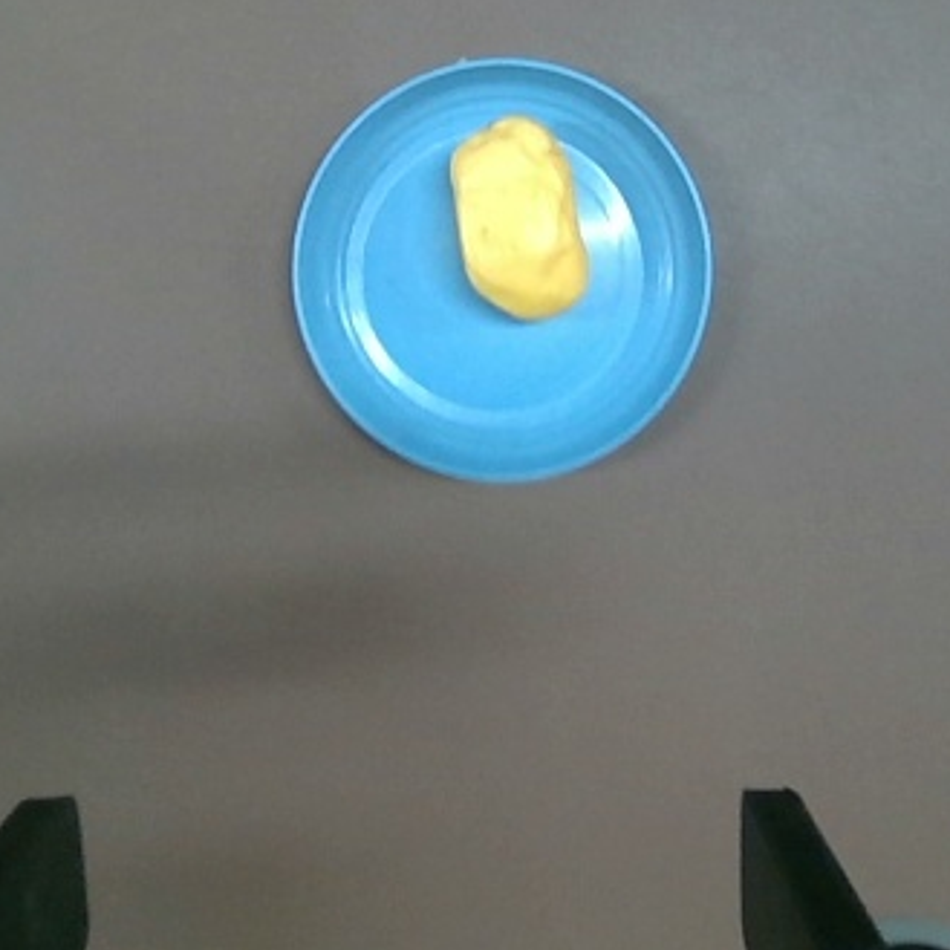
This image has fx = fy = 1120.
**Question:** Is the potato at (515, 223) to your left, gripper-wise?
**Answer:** no

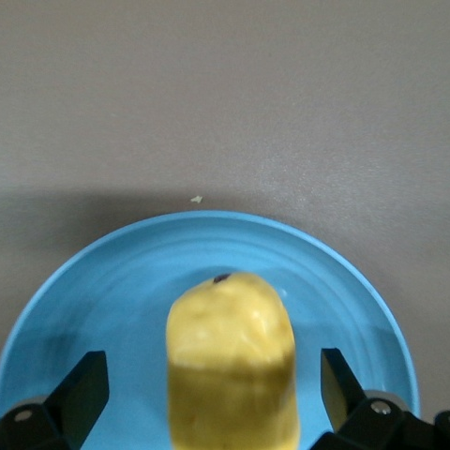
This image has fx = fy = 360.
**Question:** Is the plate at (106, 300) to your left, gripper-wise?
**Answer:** yes

